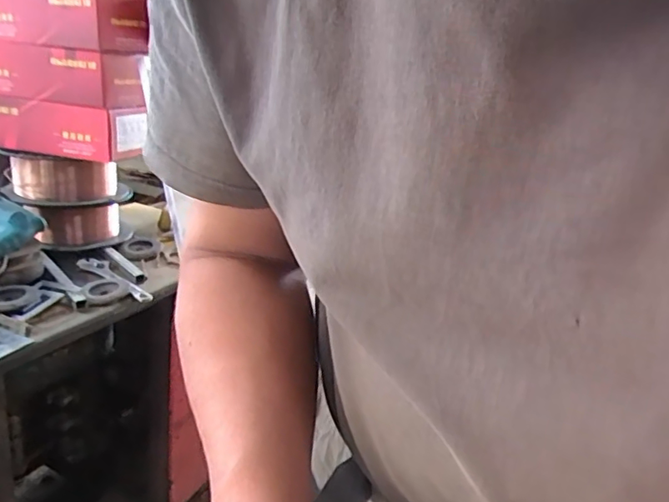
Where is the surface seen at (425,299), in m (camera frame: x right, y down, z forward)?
(0.040, 0.022, 0.245)

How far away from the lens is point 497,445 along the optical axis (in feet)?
0.823

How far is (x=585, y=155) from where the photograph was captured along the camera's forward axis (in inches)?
7.37

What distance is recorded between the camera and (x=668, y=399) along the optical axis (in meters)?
0.214

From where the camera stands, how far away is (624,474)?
23.6 cm

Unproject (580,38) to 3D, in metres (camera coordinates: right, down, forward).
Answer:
(0.077, -0.066, 0.173)

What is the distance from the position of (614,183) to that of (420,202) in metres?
0.068

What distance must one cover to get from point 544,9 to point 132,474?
5.245ft

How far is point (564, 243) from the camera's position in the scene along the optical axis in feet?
0.665

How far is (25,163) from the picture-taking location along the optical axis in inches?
49.56

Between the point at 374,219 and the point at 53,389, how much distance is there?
1.285 metres

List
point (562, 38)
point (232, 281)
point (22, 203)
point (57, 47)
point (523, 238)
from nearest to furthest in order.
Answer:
point (562, 38) < point (523, 238) < point (232, 281) < point (57, 47) < point (22, 203)

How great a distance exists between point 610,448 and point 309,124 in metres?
0.188

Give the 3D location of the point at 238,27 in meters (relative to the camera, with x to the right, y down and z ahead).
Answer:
(-0.046, -0.106, 0.261)

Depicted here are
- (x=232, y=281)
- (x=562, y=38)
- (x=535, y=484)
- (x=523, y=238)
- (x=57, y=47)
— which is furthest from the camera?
(x=57, y=47)

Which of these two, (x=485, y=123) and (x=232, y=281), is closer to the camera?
(x=485, y=123)

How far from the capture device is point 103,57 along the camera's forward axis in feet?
3.714

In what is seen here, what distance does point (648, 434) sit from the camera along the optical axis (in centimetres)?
22.6

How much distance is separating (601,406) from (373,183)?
131 millimetres

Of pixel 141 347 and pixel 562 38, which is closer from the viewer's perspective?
pixel 562 38

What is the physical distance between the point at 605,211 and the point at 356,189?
3.83 inches

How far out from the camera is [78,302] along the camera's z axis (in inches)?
40.44

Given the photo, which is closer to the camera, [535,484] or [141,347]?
[535,484]
